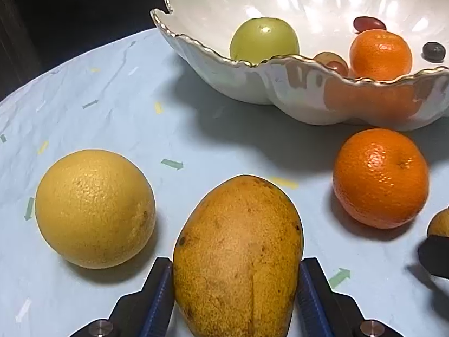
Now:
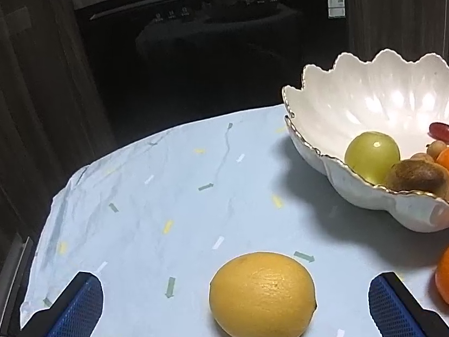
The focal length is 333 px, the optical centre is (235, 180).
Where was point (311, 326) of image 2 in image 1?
[162, 246]
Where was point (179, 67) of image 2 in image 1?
[108, 3]
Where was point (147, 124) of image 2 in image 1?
hidden
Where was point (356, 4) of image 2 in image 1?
out of view
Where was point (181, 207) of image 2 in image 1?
[61, 127]
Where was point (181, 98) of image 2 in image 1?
[113, 34]
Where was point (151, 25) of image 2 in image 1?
out of view
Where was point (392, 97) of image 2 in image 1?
out of view
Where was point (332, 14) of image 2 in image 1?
out of view
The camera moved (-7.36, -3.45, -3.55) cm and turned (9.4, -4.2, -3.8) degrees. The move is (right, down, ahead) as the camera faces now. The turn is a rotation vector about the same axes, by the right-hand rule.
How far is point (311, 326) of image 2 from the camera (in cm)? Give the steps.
Match in image 1: (162, 246)
Lens distortion: too large to triangulate
Depth ~ 18.8 cm
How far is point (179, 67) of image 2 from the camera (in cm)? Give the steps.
Match in image 1: (108, 3)
Lens distortion: too large to triangulate
Depth ~ 68.8 cm
